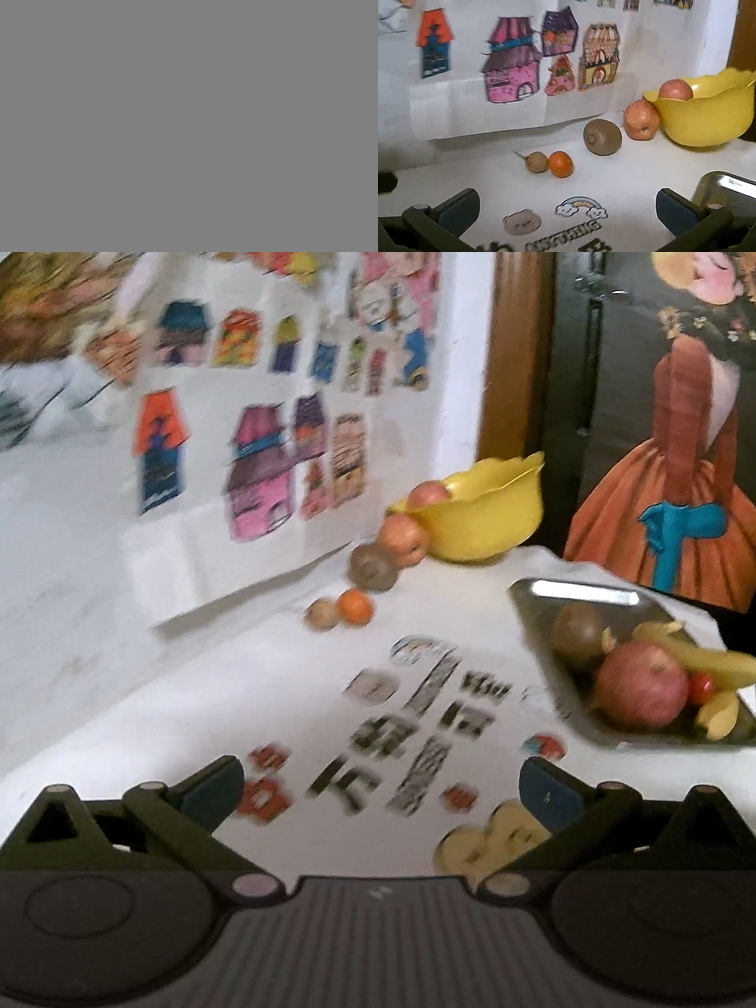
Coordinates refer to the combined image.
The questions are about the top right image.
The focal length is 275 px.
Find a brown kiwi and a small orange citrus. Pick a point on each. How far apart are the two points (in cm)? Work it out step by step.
Brown kiwi: pixel (602, 136), depth ≈ 39.1 cm
Small orange citrus: pixel (561, 163), depth ≈ 34.0 cm
Offset in the image plane ≈ 6.7 cm
Depth offset = 39.1 - 34.0 = 5.1 cm
Straight-line distance = √(offset in the image plane² + depth offset²) = √(6.7² + 5.1²) = 8.4 cm
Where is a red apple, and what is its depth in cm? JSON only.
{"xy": [640, 120], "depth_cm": 43.5}
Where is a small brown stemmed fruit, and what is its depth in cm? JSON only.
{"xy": [537, 163], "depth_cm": 34.2}
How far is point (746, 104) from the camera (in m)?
0.358
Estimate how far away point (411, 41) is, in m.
0.262
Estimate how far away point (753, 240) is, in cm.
5.8
